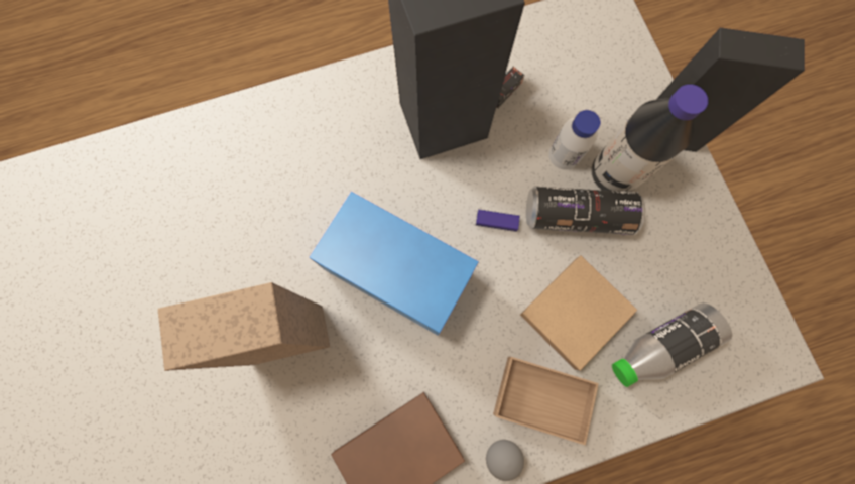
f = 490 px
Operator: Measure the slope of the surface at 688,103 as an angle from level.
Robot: 0°
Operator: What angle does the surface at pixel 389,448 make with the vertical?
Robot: 90°
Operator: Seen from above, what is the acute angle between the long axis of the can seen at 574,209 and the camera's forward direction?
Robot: 86°
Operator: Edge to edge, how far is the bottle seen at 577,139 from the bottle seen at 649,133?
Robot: 1.7 cm
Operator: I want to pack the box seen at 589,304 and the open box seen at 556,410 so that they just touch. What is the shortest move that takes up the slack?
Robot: 0.8 cm
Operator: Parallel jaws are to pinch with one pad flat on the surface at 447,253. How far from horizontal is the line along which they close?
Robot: 90°
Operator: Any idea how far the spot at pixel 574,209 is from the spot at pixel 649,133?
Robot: 12.0 cm
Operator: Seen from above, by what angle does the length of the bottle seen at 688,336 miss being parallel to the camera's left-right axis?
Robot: 28°
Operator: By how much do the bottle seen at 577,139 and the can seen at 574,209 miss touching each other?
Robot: 3.6 cm
